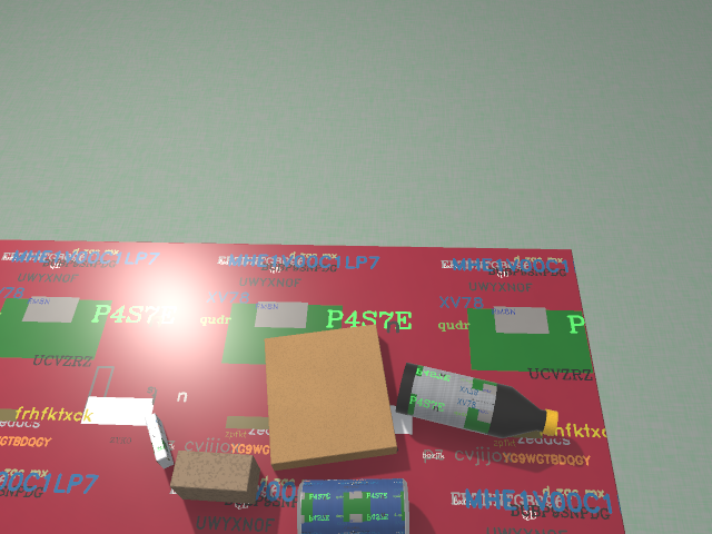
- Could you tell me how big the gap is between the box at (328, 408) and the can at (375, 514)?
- 27 millimeters
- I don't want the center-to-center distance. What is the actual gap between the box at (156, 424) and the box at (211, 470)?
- 20 millimeters
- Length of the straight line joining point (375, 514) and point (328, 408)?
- 151 millimeters
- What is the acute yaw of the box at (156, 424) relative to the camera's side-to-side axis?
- 66 deg
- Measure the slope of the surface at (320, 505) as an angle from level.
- 4 deg
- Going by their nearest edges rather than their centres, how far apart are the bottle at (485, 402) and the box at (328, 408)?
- 6 millimeters
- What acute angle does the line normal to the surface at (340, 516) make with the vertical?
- 25 deg
